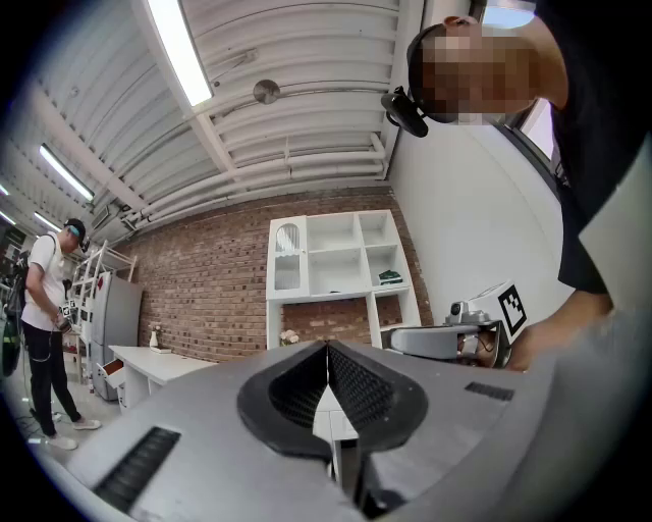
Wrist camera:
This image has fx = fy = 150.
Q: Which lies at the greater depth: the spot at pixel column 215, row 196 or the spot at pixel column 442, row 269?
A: The spot at pixel column 215, row 196.
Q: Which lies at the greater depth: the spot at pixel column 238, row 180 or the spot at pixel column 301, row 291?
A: The spot at pixel column 238, row 180.
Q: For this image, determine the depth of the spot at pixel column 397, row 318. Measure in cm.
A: 117.3 cm.
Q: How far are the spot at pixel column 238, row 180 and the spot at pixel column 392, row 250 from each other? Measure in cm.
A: 184.2 cm.
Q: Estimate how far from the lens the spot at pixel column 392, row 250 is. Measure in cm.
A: 118.1 cm.
